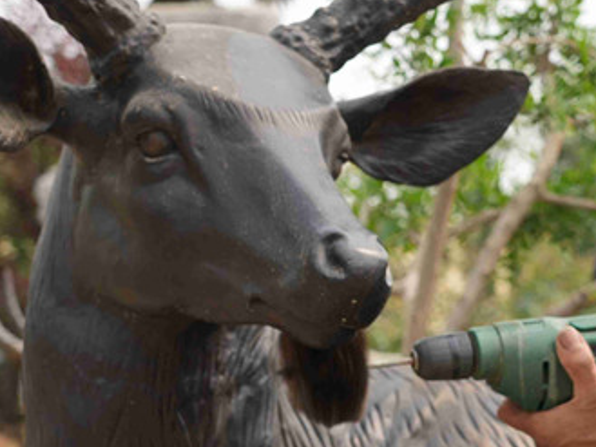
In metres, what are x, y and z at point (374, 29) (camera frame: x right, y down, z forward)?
(0.14, -0.36, 2.33)

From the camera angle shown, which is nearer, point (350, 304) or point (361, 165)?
point (350, 304)

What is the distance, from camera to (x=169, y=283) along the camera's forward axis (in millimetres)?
1993

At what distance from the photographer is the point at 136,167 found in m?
2.04

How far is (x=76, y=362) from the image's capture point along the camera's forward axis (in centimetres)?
212

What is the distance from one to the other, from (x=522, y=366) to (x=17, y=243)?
9.82 meters

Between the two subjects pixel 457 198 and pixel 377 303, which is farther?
pixel 457 198

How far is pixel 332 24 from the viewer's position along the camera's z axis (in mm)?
2288

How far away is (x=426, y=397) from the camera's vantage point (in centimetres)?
249

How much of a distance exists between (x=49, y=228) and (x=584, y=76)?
250 centimetres

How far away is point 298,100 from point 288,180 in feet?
0.68

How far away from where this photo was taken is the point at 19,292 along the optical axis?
925 cm

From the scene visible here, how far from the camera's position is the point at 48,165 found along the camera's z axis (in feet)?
34.3

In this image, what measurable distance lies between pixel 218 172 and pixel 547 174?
9.74 feet

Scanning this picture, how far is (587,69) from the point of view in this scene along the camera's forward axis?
170 inches

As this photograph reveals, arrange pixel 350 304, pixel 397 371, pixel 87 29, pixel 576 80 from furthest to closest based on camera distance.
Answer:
pixel 576 80
pixel 397 371
pixel 87 29
pixel 350 304

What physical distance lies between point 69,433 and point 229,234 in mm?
495

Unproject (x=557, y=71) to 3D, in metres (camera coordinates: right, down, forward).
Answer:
(0.91, -0.54, 4.45)

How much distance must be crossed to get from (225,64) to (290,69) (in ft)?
0.40

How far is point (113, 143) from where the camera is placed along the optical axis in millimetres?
2107

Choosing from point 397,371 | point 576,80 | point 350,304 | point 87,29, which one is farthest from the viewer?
point 576,80

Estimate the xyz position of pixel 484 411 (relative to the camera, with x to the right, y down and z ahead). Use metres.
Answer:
(0.37, 0.37, 2.47)

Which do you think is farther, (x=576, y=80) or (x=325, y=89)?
(x=576, y=80)
